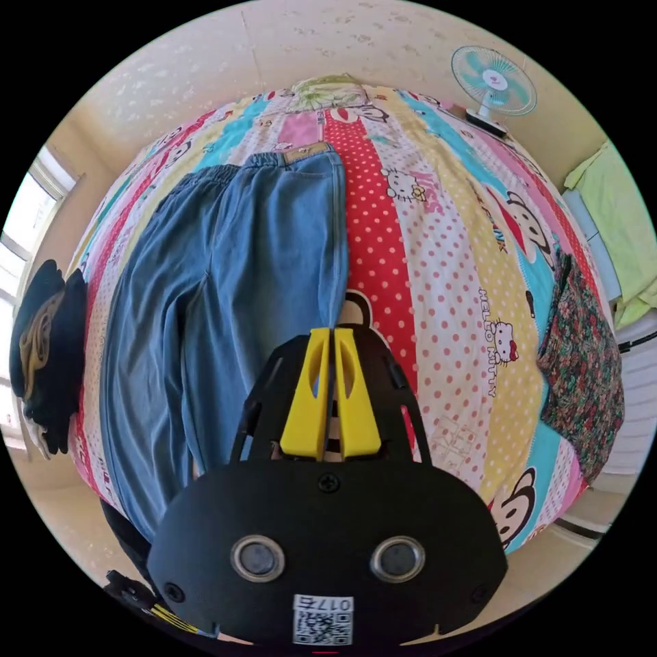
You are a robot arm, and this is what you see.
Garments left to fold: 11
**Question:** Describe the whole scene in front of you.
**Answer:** I'm looking over a bed covered with a colourful striped cartoon sheet, with a pair of blue jeans laid out on it. Dark clothes lie towards the left edge and a floral cloth is on the right. An electric fan stands near the far wall, and there is a bright window on the left.

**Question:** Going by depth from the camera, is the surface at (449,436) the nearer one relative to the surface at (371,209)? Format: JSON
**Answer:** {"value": true}

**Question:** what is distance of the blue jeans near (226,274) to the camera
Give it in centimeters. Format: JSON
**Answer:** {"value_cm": 19.6}

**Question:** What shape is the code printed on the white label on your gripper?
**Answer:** The code on the label is square.

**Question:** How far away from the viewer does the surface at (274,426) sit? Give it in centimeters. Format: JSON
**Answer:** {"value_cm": 6.4}

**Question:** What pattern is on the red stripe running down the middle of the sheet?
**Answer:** White polka dots

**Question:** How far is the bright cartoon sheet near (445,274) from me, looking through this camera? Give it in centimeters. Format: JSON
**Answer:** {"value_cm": 19.4}

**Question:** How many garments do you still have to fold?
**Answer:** I still have 11 garments to fold.

